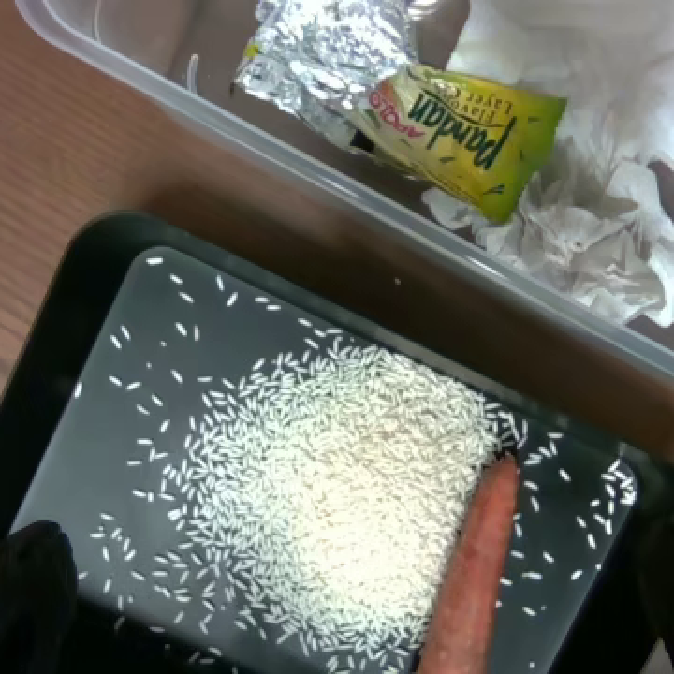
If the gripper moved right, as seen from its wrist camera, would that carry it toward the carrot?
yes
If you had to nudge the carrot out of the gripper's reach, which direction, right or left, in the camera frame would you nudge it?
right
